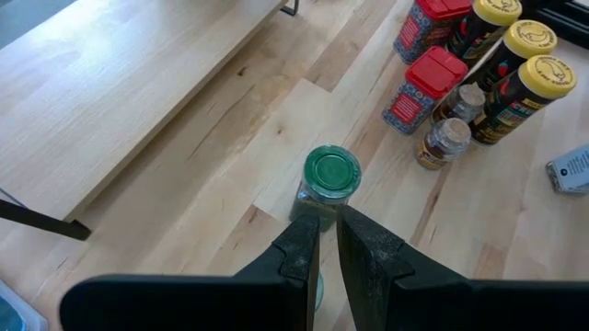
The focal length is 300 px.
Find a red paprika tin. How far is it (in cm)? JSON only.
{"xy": [434, 74], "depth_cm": 31.3}
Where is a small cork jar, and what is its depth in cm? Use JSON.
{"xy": [443, 146], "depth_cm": 31.8}
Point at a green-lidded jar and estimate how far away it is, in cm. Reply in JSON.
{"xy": [332, 173], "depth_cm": 22.4}
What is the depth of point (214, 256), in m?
0.293
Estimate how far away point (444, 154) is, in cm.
32.3
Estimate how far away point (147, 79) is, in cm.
32.0
